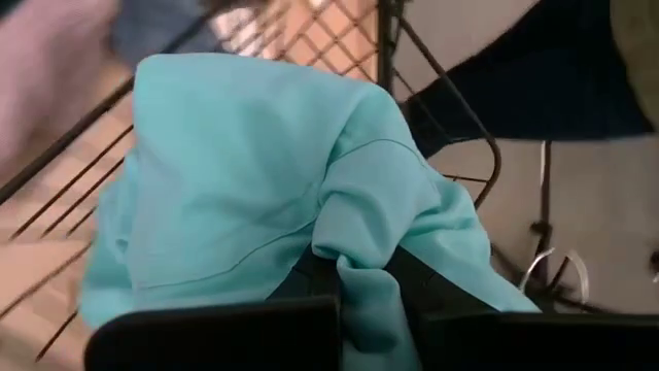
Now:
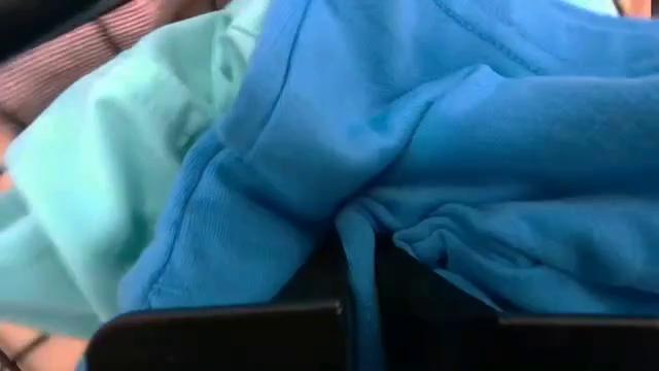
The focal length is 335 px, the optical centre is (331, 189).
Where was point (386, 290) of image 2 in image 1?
on the gripper
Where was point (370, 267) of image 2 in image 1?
on the gripper
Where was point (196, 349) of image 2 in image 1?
on the gripper
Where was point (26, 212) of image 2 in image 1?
out of view
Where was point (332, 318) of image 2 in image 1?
on the gripper
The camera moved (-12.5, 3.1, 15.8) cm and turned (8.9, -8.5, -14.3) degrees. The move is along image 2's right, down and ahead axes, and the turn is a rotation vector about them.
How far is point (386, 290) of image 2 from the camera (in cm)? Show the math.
Match in image 1: it moves with the camera, so can't triangulate
Depth by eye ≈ 7.5 cm
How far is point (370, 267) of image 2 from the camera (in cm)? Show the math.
Match in image 1: it moves with the camera, so can't triangulate
Depth by eye ≈ 8.4 cm
